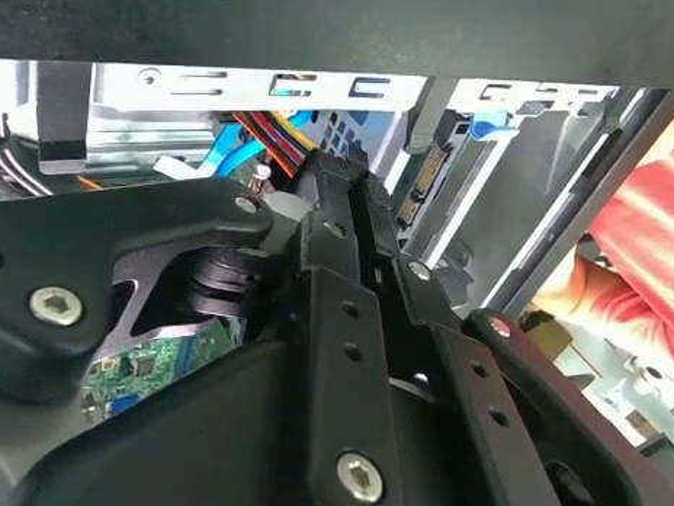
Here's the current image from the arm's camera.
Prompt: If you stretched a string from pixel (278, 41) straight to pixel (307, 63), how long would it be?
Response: 1.0cm

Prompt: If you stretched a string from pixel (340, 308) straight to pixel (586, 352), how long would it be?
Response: 284.3cm

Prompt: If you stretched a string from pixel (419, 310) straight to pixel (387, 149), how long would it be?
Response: 10.3cm

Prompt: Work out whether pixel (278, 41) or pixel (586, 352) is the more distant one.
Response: pixel (586, 352)

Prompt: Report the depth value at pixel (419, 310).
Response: 11.8cm

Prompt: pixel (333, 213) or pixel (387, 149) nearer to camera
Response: pixel (333, 213)

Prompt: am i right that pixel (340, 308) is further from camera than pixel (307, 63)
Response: no

